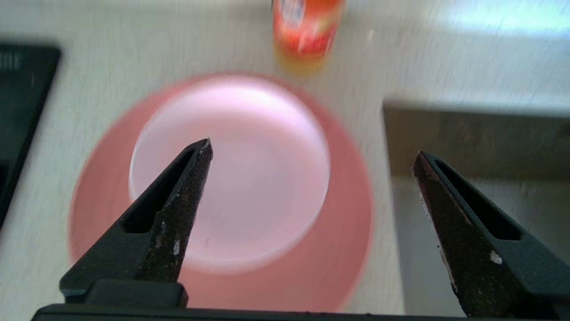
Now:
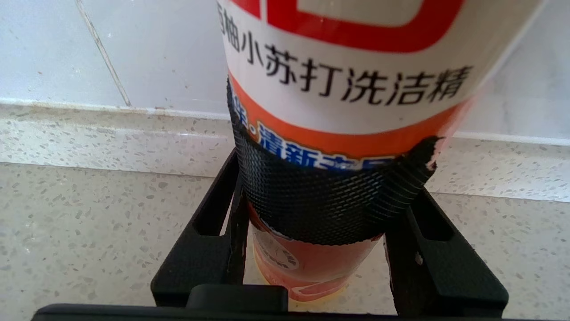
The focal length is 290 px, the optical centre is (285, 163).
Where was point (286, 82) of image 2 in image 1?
out of view
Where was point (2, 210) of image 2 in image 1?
[111, 34]
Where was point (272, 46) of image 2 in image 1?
out of view
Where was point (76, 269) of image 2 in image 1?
[172, 65]
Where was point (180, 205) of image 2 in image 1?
[225, 32]
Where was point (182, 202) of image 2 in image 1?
[226, 30]
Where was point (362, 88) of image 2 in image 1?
out of view
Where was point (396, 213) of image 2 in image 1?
on the gripper
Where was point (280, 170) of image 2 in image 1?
moved
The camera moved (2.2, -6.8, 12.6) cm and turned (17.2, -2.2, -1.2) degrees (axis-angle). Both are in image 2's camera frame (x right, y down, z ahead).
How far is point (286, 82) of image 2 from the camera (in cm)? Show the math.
In image 1: out of view, so can't triangulate
Depth ~ 5.5 cm
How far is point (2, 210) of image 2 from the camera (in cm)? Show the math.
In image 1: (111, 34)
Lens distortion: small
Without the rotation = (111, 34) rotated by (-17.2, 2.2, 1.2) degrees = (141, 127)
Parallax in x = 141 - 2 = 139 px
Pixels from centre = 141 - 285 = -144 px
Depth = (focal length * move right - pixels from centre * move ahead) / parallax = (290 * 2.2 - (-144) * 12.6) / 139 = (638 - (-1814.4)) / 139 = 2452.4 / 139 = 17.6 cm
